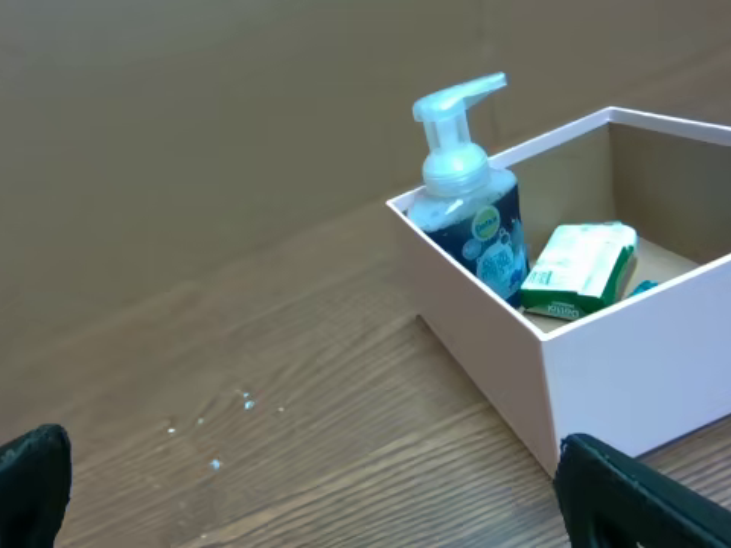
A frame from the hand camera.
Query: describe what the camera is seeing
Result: An open pale box holds a pump bottle with a dark blue label and a small green and white pack, with dark gripper fingers at the lower edges and a few tiny bits scattered nearby.
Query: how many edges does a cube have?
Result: 12 edges
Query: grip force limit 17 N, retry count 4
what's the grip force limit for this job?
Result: 17 N
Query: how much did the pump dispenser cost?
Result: Can't tell its price from a photo.
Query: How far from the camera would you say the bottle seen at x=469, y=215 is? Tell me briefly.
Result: Approximately 32.5 cm.
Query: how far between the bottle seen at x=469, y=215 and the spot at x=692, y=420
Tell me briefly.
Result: 16.0 cm
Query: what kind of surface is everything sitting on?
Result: It's a brown surface with a wood-grain look.
